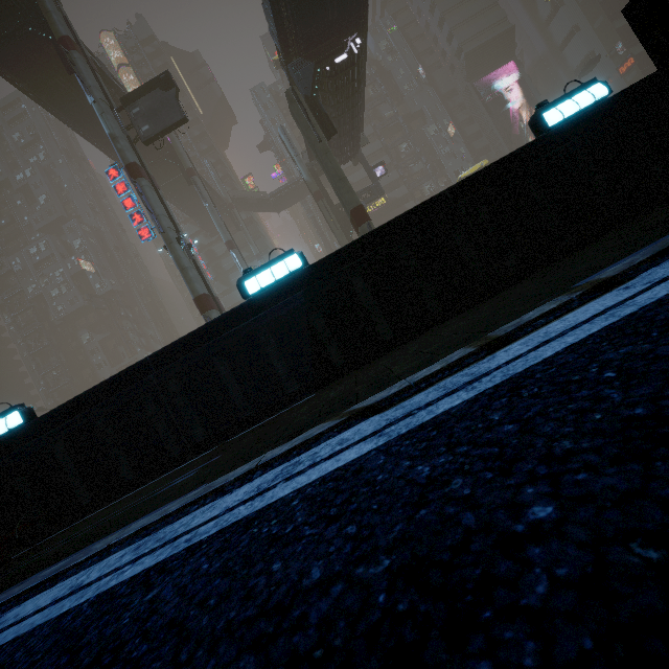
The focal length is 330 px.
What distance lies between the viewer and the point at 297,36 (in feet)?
61.9

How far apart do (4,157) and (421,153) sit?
8107 cm

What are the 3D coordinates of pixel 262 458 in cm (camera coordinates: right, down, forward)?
(-54, 93, 252)

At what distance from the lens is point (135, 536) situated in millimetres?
2426

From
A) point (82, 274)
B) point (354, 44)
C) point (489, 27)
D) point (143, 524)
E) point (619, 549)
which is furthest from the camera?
point (82, 274)

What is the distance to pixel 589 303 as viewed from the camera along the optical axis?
2.10 meters

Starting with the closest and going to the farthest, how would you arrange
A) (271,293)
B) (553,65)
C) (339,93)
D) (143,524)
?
(143,524) < (271,293) < (339,93) < (553,65)

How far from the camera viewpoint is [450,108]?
6088 centimetres

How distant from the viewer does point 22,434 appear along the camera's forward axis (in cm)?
612

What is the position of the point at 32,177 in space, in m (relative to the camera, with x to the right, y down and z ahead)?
(-57.76, -30.13, 64.06)

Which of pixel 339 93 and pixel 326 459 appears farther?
pixel 339 93

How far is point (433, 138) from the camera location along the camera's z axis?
59.5m

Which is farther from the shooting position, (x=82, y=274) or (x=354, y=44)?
(x=82, y=274)

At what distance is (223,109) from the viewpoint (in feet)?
225

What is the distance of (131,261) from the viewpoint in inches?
2773

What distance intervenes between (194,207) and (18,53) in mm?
26459

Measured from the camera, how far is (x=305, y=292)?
18.7 feet

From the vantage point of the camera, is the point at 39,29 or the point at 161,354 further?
the point at 39,29

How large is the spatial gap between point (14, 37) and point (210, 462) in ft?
110

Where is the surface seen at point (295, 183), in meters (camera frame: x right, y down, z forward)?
(-6.24, -24.03, 53.22)

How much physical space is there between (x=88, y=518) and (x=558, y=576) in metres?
6.98

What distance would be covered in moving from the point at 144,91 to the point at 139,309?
166ft

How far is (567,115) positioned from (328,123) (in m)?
17.5
